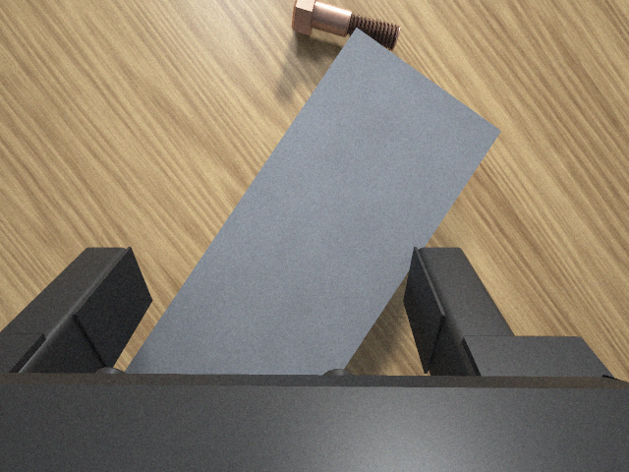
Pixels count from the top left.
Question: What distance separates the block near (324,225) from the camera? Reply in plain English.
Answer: The depth of the block near (324,225) is 3.9 in.

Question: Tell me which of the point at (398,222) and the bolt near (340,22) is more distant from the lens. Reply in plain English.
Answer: Between the point at (398,222) and the bolt near (340,22), the one lying at greater depth is the bolt near (340,22).

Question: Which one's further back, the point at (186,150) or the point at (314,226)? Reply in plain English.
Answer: As for the point at (186,150) and the point at (314,226), the farther away is the point at (186,150).

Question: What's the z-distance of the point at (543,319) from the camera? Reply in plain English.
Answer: The scene depth at the point at (543,319) is 5.8 in.

